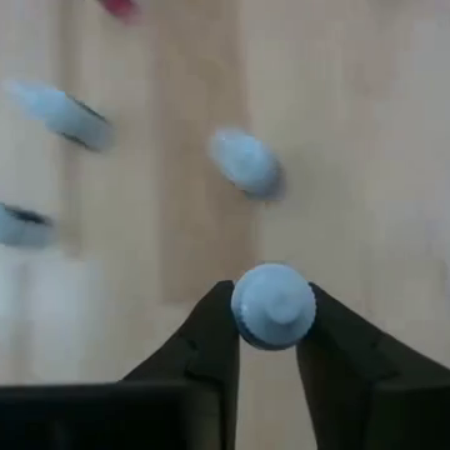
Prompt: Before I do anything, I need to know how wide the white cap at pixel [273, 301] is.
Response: 0.6 in.

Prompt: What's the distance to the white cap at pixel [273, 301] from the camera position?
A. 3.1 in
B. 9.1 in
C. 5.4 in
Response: A

